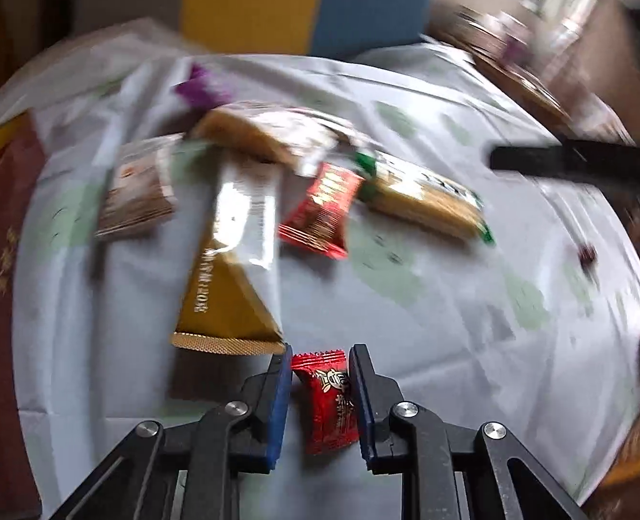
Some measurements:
Please determine whether the spot at pixel (71, 307) is closer to the camera than the spot at pixel (527, 349).
Answer:
yes
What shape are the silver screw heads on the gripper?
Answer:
The screw heads are round.
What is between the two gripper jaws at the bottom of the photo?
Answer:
A small shiny wrapped packet is between the gripper jaws.
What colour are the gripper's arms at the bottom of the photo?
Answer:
The gripper's arms are black.
